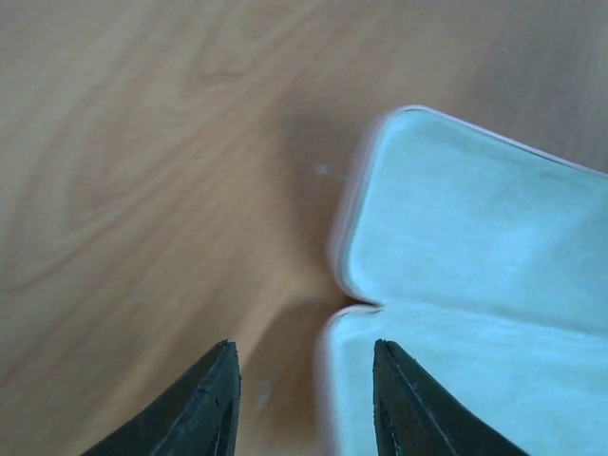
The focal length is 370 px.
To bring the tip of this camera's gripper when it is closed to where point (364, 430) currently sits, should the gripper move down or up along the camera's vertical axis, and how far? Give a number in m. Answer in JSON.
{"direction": "down", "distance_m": 0.036}

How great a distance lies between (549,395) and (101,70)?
0.753ft

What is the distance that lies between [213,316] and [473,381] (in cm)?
10.9

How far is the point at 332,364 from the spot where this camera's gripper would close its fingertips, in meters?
0.042

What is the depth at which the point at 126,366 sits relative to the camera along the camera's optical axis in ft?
0.390

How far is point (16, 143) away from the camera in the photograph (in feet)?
0.409

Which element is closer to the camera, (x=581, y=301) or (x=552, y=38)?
(x=581, y=301)

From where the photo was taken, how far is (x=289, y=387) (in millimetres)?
132

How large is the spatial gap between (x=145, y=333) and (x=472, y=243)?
0.133m

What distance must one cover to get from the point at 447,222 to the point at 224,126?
99 millimetres

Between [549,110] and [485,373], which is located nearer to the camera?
[485,373]

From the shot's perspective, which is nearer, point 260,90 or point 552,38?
point 260,90

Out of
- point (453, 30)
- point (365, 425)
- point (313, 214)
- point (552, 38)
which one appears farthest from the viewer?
point (552, 38)

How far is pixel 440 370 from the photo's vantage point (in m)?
0.148

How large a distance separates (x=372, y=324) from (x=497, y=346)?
2.44 inches

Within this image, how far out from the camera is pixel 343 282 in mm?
140

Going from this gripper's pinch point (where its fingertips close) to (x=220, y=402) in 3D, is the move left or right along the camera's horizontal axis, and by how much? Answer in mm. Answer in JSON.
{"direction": "left", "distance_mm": 19}

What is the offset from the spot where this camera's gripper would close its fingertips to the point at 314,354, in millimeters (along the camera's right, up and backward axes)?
(4, -12, -43)

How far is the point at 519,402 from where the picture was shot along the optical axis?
0.157m

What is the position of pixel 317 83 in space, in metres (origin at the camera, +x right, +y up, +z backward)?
(0.008, 0.066, -0.169)

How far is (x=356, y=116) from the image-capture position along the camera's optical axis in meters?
0.170

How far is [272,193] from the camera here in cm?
14.9

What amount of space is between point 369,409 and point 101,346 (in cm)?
9.4

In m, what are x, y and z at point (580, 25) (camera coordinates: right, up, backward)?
(0.185, 0.135, -0.243)

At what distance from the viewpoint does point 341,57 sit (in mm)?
176

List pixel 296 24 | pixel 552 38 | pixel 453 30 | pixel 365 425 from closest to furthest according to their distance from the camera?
pixel 365 425 < pixel 296 24 < pixel 453 30 < pixel 552 38

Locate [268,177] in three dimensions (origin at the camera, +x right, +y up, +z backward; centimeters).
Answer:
(-1.3, 2.1, -15.0)
